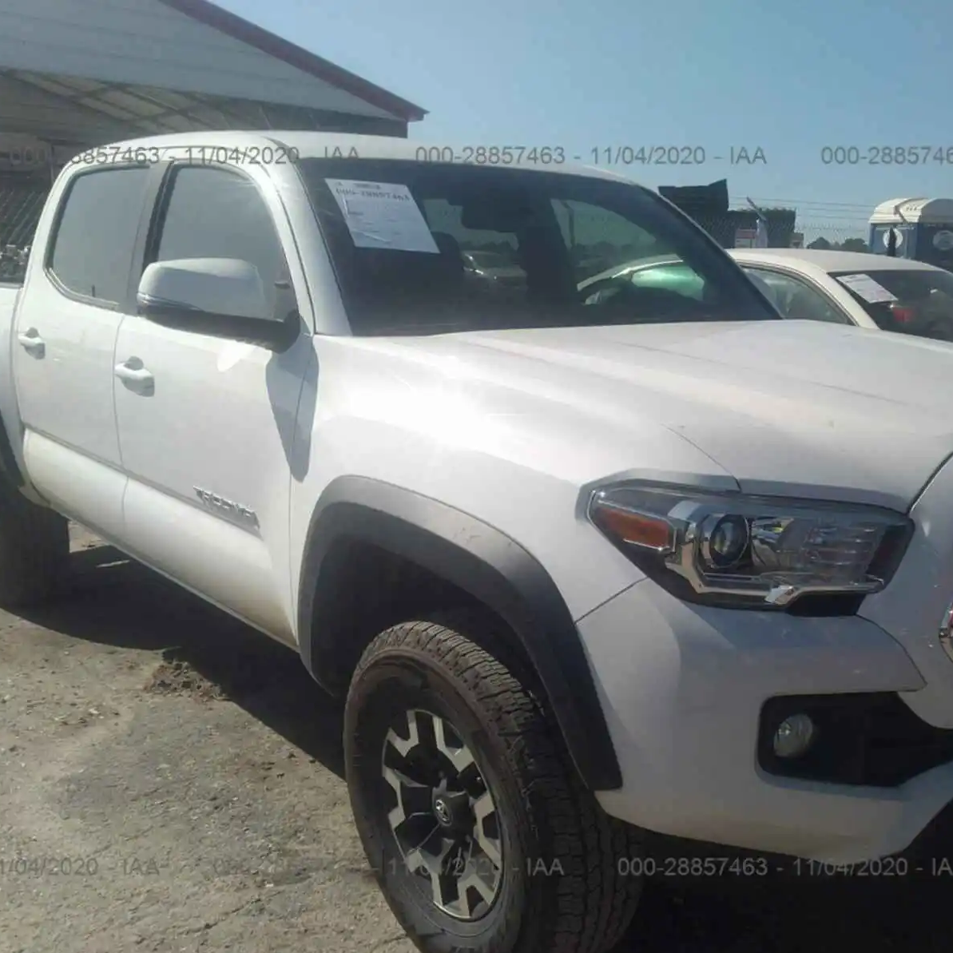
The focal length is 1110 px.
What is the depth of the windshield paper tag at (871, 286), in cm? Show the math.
Endpoints: (838, 276), (898, 298)
Physical size ≈ 35.4 cm
Apparent size = √((898 − 838)² + (298 − 276)²) = 64 px
Depth = focal length × physical size / apparent size = 1110 × 35.4 / 64 = 614.0 cm
